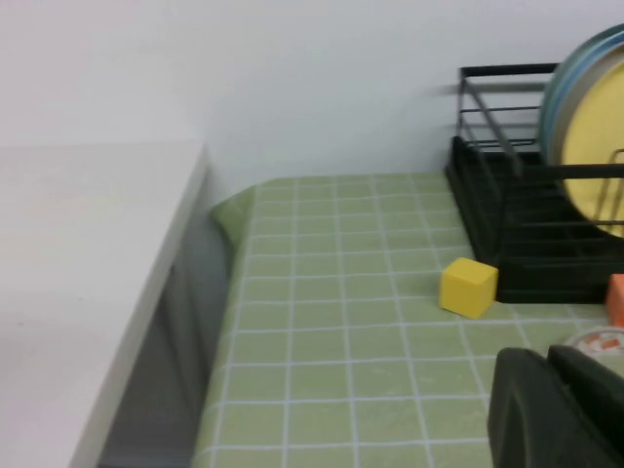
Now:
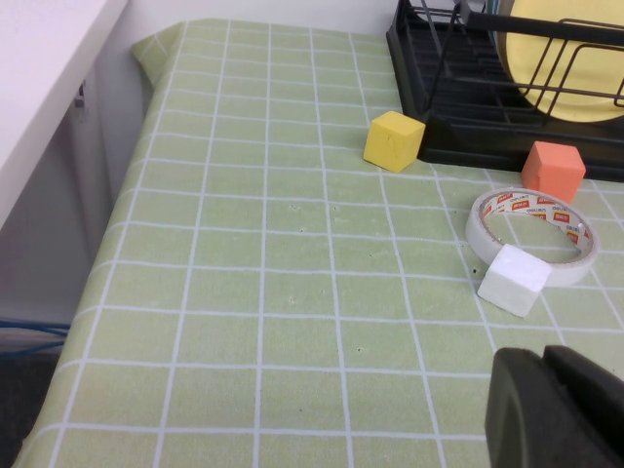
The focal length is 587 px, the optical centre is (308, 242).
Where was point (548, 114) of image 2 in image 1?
[621, 238]
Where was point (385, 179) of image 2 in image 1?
[465, 328]
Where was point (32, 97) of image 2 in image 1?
[132, 288]
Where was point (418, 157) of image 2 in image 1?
[495, 299]
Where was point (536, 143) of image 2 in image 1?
[614, 276]
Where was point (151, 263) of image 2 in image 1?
[248, 447]
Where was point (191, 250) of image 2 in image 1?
[284, 428]
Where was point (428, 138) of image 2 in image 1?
[503, 281]
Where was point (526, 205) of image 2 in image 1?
[616, 343]
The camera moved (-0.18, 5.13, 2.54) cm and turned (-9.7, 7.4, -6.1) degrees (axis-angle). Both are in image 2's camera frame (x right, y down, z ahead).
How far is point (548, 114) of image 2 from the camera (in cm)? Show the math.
Same point in image 1: (621, 238)
Lens distortion: small
Without the rotation = (621, 238) rotated by (9.7, -7.4, 6.1) degrees = (536, 169)
Disparity in y = 169 - 114 = 55 px
Pixels from centre = 169 - 242 = -73 px
Depth = (focal length × move down - pixels from centre × move ahead) / disparity = (587 × 5.13 - (-73) × 2.54) / 55 = (3011.31 - (-185.42)) / 55 = 3196.73 / 55 = 58.1 cm
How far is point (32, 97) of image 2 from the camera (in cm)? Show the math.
Same point in image 1: (132, 288)
Lens distortion: small
Without the rotation = (132, 288) rotated by (9.7, -7.4, 6.1) degrees = (46, 164)
Disparity in y = 164 - 97 = 67 px
Pixels from centre = 164 - 242 = -78 px
Depth = (focal length × move down - pixels from centre × move ahead) / disparity = (587 × 5.13 - (-78) × 2.54) / 67 = (3011.31 - (-198.12)) / 67 = 3209.43 / 67 = 47.9 cm
